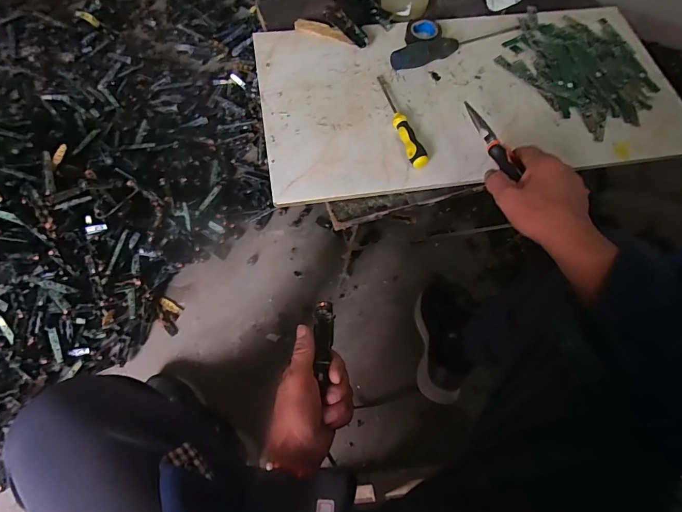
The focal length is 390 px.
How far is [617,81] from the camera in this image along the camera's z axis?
526mm

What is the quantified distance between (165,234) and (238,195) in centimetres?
19.9

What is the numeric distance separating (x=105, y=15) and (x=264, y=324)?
984mm

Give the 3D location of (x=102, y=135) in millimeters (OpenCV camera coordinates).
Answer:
(-547, -277, 880)

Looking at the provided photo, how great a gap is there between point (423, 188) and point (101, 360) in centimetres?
69.5

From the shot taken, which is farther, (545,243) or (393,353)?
(393,353)

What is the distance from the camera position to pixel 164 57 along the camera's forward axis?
1.06 m

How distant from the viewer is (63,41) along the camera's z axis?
1.03 metres

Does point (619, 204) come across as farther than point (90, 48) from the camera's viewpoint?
No

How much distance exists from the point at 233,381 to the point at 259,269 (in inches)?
9.56

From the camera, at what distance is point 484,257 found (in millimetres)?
918

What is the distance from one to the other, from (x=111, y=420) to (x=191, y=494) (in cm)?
9.6

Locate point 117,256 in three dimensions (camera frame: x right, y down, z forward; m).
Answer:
(-0.458, 0.000, 0.790)

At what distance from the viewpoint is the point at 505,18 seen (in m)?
0.59

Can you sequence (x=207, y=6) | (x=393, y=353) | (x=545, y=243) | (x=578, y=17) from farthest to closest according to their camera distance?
(x=207, y=6) > (x=393, y=353) > (x=578, y=17) > (x=545, y=243)

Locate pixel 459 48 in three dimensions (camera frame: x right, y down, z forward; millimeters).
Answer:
(174, -305, 568)

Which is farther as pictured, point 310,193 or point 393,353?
point 393,353

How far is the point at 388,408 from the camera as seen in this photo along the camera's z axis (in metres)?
0.77

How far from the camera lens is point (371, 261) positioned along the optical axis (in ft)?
2.98

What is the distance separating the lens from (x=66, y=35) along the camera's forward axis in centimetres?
103.3

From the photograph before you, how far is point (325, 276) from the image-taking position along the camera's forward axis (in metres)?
0.89

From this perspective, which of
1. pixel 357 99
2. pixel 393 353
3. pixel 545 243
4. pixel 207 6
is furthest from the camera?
pixel 207 6

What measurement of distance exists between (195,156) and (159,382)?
0.53 metres
